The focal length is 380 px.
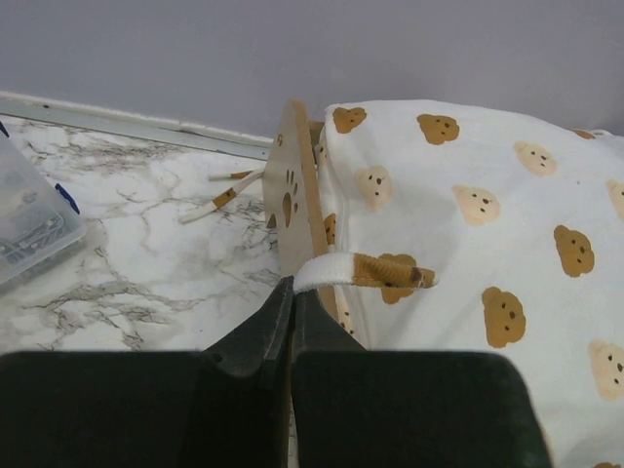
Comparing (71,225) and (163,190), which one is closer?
(71,225)

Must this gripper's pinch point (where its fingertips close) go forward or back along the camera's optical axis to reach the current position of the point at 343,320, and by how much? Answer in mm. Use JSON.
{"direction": "forward", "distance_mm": 153}

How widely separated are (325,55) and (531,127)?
0.728ft

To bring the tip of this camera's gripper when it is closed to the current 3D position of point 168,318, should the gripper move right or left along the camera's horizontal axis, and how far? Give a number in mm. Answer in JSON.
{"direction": "left", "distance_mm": 139}

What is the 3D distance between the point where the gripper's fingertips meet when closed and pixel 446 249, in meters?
0.155

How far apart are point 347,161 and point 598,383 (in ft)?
0.806

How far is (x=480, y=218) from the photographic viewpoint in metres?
0.274

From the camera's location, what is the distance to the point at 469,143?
0.320 m

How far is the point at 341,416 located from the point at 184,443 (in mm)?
14

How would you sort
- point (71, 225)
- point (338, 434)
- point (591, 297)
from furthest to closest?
point (71, 225) > point (591, 297) > point (338, 434)

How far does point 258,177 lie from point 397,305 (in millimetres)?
284

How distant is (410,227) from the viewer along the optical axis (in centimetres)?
28.9

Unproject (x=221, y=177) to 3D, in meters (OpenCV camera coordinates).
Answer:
(-0.115, -0.075, 0.472)

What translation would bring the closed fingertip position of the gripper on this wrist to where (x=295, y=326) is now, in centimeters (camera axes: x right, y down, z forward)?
(0.2, 0.3, -5.2)

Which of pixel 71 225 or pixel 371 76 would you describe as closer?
pixel 71 225

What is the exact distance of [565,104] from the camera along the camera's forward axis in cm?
48.5

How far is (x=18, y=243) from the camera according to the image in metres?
0.339

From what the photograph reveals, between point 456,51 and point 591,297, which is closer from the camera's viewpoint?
point 591,297

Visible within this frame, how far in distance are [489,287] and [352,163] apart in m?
0.151

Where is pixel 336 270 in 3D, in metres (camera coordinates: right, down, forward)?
(0.007, 0.010, 0.123)

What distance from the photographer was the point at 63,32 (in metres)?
0.386

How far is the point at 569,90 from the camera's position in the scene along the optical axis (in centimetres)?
46.4

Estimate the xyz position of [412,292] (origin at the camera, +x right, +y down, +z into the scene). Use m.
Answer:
(0.069, 0.038, 0.270)

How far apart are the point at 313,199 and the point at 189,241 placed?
18.0 cm

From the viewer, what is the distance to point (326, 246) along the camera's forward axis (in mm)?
293

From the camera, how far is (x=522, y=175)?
0.995ft

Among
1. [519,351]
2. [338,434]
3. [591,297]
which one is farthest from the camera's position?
[591,297]
